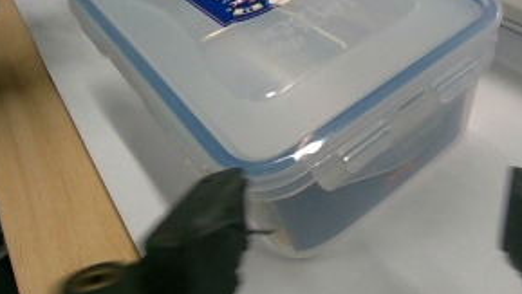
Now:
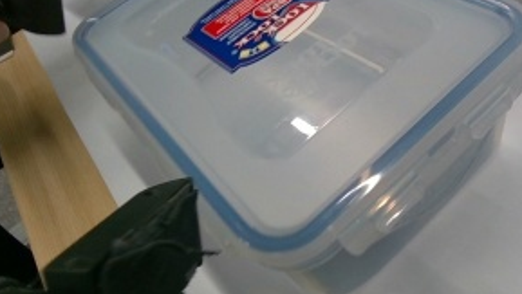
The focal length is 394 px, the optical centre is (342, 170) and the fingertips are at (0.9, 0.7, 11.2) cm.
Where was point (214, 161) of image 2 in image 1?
[199, 98]
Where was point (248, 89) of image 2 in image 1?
[238, 41]
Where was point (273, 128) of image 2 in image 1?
[257, 75]
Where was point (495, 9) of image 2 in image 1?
out of view
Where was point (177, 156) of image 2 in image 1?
[164, 92]
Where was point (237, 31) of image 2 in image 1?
out of view
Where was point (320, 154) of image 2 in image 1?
[298, 100]
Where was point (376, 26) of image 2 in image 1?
out of view
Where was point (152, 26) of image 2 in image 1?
out of view
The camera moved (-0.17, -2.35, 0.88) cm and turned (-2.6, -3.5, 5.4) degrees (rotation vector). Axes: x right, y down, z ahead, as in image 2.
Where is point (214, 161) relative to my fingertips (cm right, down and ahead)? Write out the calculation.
Match in image 1: (199, 98)
Lens distortion: small
Corrected for the turn = (199, 98) rotated by (2.6, 3.5, -5.4) degrees = (218, 94)
Parallax in y = 94 − 161 = -67 px
Pixels from centre = 94 − 170 = -76 px
Depth = (focal length × move down − pixels from centre × move ahead) ÷ parallax = (394 × (-2.35) − (-76) × 0.88) ÷ (-67) = (-925.9 − (-66.88)) ÷ (-67) = -859.02 ÷ (-67) = 12.8 cm
Right of the camera = (x − centre x) × depth ÷ focal length = (214 − 342) × 12.8 ÷ 394 = -4.2 cm
Down from the camera = (y − centre y) × depth ÷ focal length = (161 − 170) × 12.8 ÷ 394 = -0.3 cm
Offset = (right, down, depth) − fingertips = (-4.2, -0.3, 12.8) − (0.9, 0.7, 11.2) = (-5.1, -1.0, 1.6) cm
Is that point where the fingertips would close? no
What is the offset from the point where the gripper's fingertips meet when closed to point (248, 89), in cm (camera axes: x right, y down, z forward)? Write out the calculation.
Match in image 1: (238, 41)
Lens distortion: small
Corrected for the turn = (238, 41) rotated by (2.6, 3.5, -5.4) degrees = (250, 32)
Parallax in y = 32 − 89 = -57 px
Pixels from centre = 32 − 170 = -138 px
Depth = (focal length × move down − pixels from centre × move ahead) ÷ parallax = (394 × (-2.35) − (-138) × 0.88) ÷ (-57) = (-925.9 − (-121.44)) ÷ (-57) = -804.46 ÷ (-57) = 14.1 cm
Right of the camera = (x − centre x) × depth ÷ focal length = (248 − 342) × 14.1 ÷ 394 = -3.4 cm
Down from the camera = (y − centre y) × depth ÷ focal length = (89 − 170) × 14.1 ÷ 394 = -2.9 cm
Offset = (right, down, depth) − fingertips = (-3.4, -2.9, 14.1) − (0.9, 0.7, 11.2) = (-4.3, -3.6, 2.9) cm
Is that point where the fingertips would close? no
